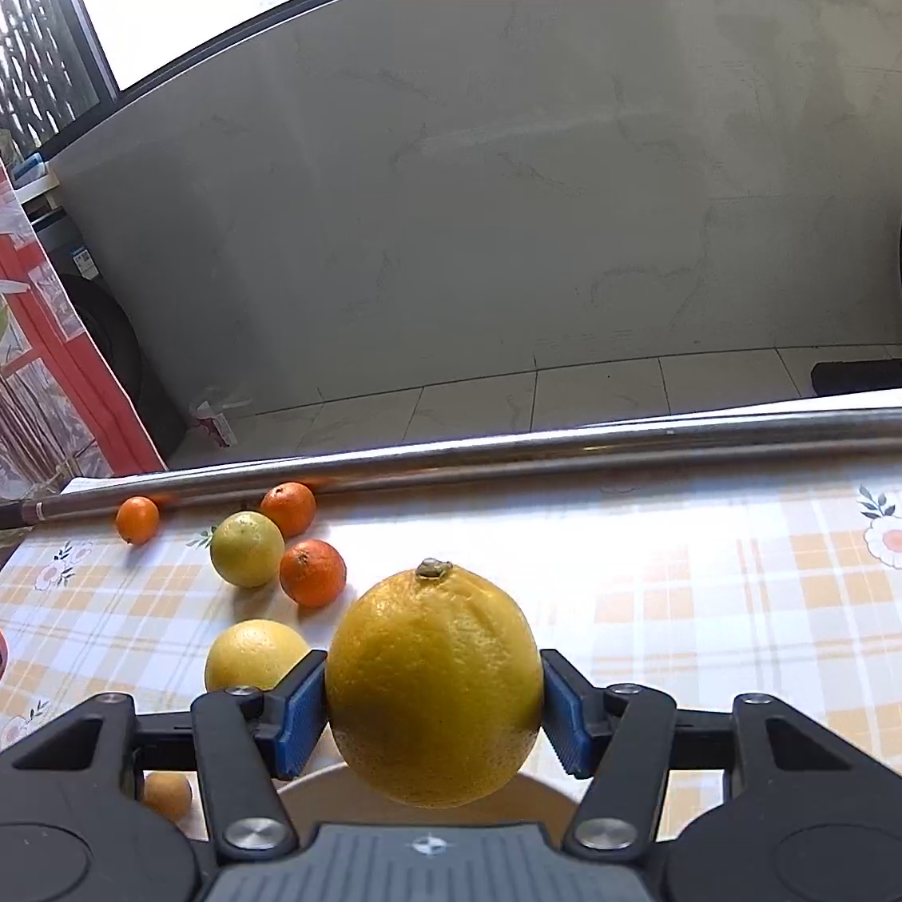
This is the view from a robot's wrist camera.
<question>A list sorted from nearest to farthest from the camera puts the big lemon at (435, 689) before the small orange at (311, 570). Is that order wrong or correct?
(A) wrong
(B) correct</question>
<answer>B</answer>
<question>A person stands across from the camera looking straight at it. To that person, is the metal pole at (888, 429) on the left or right side of the small orange at (311, 570)?
(A) right
(B) left</question>
<answer>B</answer>
<question>Suppose the robot picks up the small orange at (311, 570), then the metal pole at (888, 429). Which way does its hand move between the picks, left or right?
(A) left
(B) right</question>
<answer>B</answer>
